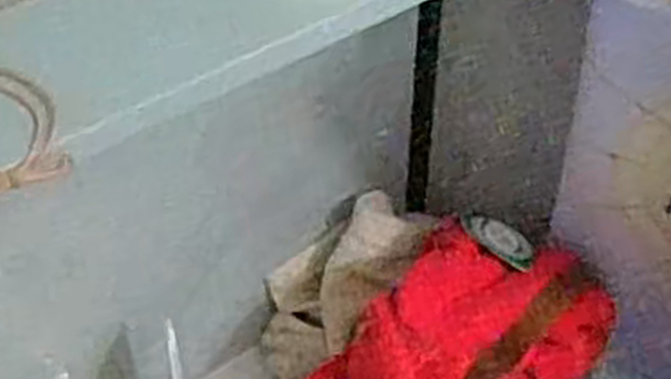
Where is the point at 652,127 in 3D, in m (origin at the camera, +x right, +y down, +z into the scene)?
(0.139, -0.028, 0.477)

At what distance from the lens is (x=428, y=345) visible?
506 millimetres

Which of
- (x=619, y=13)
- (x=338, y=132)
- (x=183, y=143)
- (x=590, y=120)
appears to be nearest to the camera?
(x=619, y=13)

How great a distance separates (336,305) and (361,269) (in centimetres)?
2.5

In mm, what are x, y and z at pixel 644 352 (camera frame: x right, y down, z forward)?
(152, 80, 540)

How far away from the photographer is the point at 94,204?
0.54m

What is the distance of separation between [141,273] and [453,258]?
169 mm

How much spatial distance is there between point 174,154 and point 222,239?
0.238ft

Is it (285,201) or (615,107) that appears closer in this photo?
(615,107)

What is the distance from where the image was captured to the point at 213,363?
0.65 m

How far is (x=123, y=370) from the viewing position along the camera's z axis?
60.5 centimetres

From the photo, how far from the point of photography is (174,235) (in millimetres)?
586

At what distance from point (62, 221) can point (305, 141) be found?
0.473 feet

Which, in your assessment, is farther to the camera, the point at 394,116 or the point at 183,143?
the point at 394,116

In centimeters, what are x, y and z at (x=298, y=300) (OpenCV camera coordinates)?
(-2.2, 6.7, 65.8)

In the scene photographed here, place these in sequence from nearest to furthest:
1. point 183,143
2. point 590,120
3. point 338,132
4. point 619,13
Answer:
1. point 619,13
2. point 590,120
3. point 183,143
4. point 338,132

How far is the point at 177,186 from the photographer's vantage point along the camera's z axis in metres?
0.57

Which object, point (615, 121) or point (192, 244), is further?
point (192, 244)

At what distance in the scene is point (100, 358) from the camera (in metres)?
0.60

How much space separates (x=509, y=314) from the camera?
0.52m

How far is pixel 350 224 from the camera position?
62.8 cm

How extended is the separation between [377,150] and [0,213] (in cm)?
23.3
